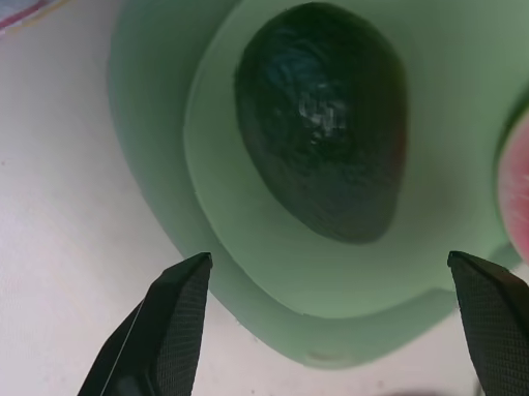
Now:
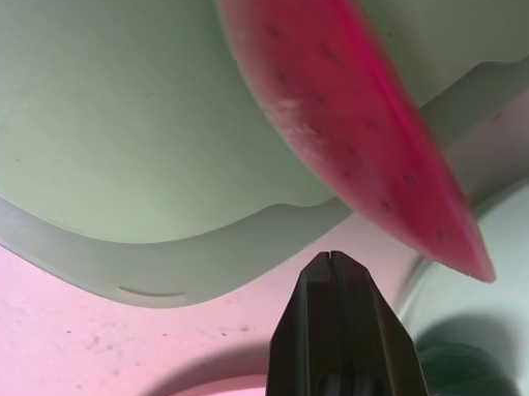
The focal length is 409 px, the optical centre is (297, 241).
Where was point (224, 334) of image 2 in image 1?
[364, 390]
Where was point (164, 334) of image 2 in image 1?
[322, 391]
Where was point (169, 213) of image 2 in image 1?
[356, 298]
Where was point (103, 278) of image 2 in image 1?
[292, 347]
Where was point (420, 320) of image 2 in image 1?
hidden
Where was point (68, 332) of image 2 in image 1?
[250, 392]
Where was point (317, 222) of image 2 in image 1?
[450, 305]
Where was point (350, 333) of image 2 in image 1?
on the gripper
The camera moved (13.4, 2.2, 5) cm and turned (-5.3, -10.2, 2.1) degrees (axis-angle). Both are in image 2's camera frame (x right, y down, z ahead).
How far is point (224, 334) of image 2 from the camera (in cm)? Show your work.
Match in image 1: (364, 390)
Lens distortion: small
Corrected for the turn = (364, 390) rotated by (5.3, 10.2, -2.1) degrees = (444, 350)
Shift in x = 444 - 224 = 220 px
Pixels from centre = 444 - 297 = 147 px
Depth = (focal length × move right - pixels from centre × move ahead) / shift = (409 × 13.4 - 147 × 5) / 220 = (5480.6 - 735) / 220 = 4745.6 / 220 = 21.6 cm
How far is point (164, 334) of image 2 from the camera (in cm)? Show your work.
Match in image 1: (322, 391)
Lens distortion: small
Corrected for the turn = (322, 391) rotated by (5.3, 10.2, -2.1) degrees = (400, 350)
Shift in x = 400 - 164 = 236 px
Pixels from centre = 400 - 297 = 103 px
Depth = (focal length × move right - pixels from centre × move ahead) / shift = (409 × 13.4 - 103 × 5) / 236 = (5480.6 - 515) / 236 = 4965.6 / 236 = 21.0 cm
